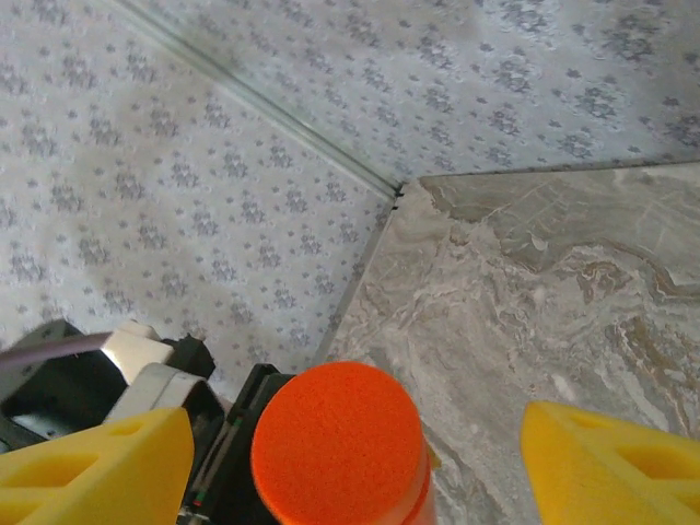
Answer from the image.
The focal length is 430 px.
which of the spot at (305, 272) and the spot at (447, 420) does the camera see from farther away the spot at (305, 272)
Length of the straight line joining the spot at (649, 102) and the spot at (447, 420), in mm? roughly 399mm
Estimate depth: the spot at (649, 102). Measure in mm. roughly 392mm
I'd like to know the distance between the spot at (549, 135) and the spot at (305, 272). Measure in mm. roughly 498mm
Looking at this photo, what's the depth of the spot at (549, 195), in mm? roughly 546mm
